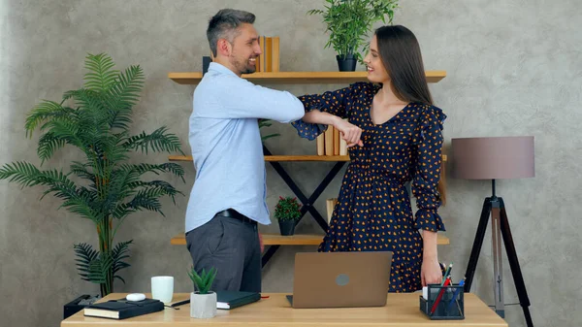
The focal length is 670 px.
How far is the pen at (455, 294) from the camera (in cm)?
202.9
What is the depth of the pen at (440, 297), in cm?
202.3
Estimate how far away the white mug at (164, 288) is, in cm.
225.2
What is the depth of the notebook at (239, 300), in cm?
221.3
